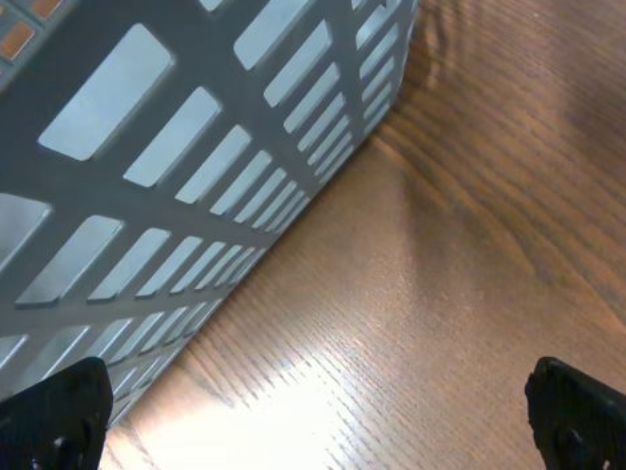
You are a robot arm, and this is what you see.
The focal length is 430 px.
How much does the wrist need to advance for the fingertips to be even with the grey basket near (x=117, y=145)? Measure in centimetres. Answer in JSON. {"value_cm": 1.0}
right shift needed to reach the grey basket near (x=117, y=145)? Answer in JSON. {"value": false}
